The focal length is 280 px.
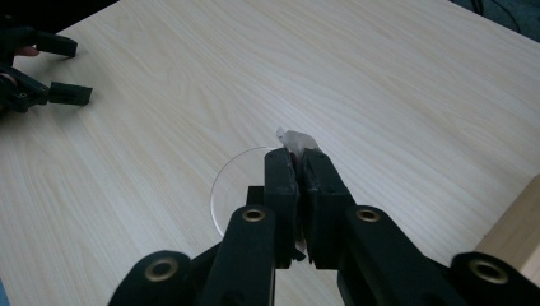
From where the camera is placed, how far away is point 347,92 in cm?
31.8

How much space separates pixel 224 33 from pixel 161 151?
7.27 inches

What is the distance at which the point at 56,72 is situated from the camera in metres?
0.362

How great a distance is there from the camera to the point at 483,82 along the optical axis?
31.3 centimetres

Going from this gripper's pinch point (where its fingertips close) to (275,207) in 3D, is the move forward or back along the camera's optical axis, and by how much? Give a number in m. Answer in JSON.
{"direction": "back", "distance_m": 0.032}

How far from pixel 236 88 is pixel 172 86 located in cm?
7.9

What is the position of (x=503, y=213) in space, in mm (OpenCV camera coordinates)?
(211, 55, 248)

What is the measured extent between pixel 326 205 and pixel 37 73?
0.448 metres

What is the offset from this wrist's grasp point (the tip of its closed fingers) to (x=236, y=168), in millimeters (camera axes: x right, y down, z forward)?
(-31, 4, 74)

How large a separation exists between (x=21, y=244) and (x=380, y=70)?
418 mm

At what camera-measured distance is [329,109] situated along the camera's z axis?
12.17 inches

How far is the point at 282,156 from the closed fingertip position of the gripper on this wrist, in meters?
0.006

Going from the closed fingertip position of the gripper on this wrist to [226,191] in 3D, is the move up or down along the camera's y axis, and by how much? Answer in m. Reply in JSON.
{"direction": "down", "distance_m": 0.019}

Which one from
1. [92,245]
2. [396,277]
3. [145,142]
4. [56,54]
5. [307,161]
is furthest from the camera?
[56,54]

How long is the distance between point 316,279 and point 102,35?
420mm

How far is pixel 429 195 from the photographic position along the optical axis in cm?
25.9

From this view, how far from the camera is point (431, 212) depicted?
252mm

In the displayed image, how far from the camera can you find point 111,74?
13.95 inches

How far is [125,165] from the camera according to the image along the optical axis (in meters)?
0.293

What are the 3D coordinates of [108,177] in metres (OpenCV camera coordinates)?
(-0.167, 0.026, 0.287)

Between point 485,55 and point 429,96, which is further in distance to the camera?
point 485,55

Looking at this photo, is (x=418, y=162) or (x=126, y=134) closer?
(x=418, y=162)

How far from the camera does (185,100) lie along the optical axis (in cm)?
32.7

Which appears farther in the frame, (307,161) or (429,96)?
(429,96)

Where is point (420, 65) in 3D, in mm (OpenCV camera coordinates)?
(181, -104, 329)

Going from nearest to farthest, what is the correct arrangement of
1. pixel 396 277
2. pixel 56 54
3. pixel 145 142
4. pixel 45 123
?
pixel 396 277 < pixel 145 142 < pixel 45 123 < pixel 56 54

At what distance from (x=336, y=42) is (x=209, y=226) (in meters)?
0.270
